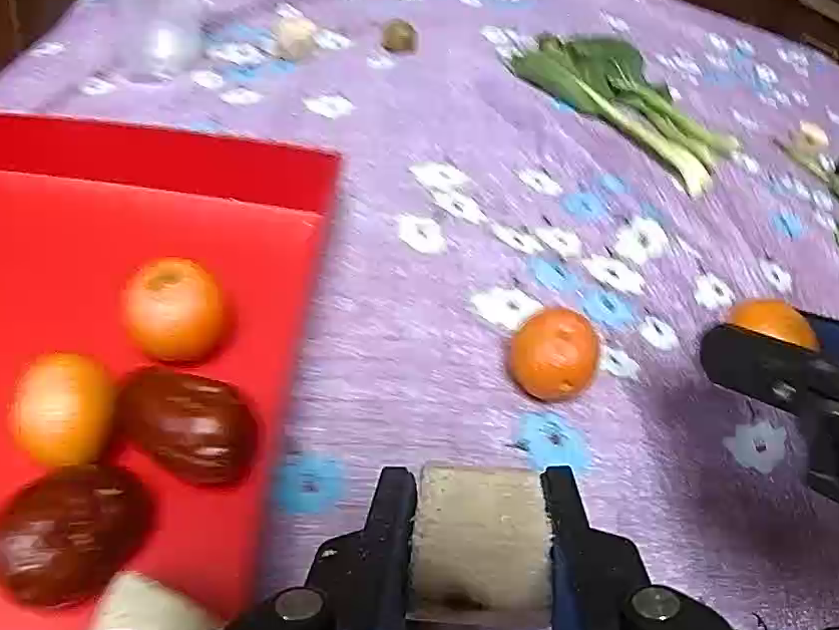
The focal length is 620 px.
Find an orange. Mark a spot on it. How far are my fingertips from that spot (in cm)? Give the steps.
Where the fingertips would meet: pixel (476, 484), depth: about 13.1 cm
Orange: pixel (554, 356), depth: about 20.7 cm
Forward = object depth - fingertip depth = 20.7 - 13.1 = 7.6 cm
Right of the fingertips: about 2.6 cm
Down from the fingertips: about -2.4 cm
Straight-line distance = sqrt(forward^2 + right^2 + down^2) = sqrt(7.6^2 + 2.6^2 + (-2.4)^2) = 8.4 cm
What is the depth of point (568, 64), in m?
0.394
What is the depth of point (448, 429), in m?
0.205
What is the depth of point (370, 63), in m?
0.381
